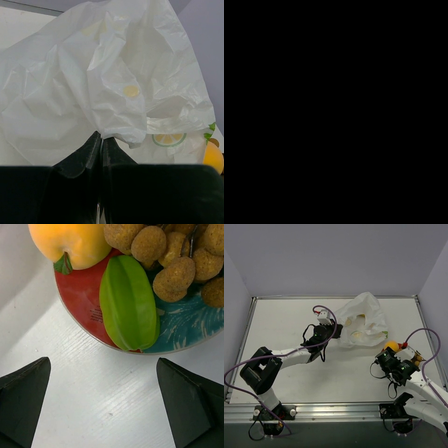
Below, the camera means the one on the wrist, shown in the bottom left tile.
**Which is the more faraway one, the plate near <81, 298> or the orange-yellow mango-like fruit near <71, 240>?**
plate

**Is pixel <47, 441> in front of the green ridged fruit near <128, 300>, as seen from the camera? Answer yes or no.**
no

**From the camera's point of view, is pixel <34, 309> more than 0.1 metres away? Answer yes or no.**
yes

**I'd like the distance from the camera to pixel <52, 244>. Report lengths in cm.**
14.6

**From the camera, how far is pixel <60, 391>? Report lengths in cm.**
25.3

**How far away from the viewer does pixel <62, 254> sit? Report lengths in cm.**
15.4

